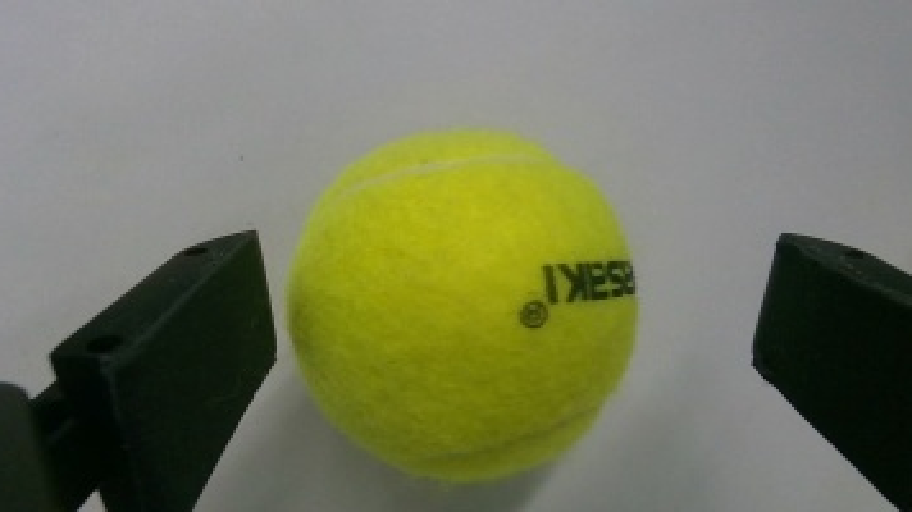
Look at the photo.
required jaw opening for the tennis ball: 2 in
